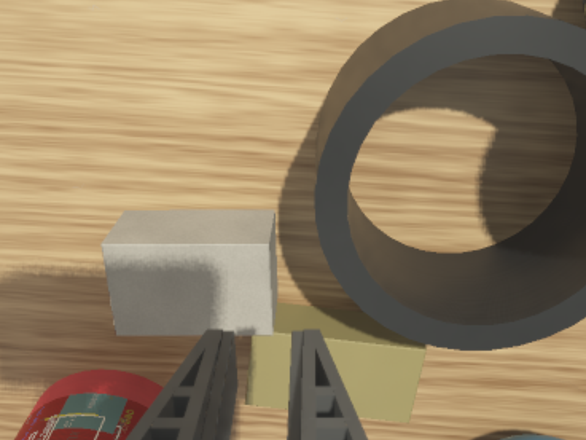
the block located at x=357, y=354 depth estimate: 0.228 m
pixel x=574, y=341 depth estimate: 0.247 m
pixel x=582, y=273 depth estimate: 0.189 m
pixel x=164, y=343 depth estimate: 0.255 m
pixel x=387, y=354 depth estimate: 0.227 m
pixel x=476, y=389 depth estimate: 0.257 m
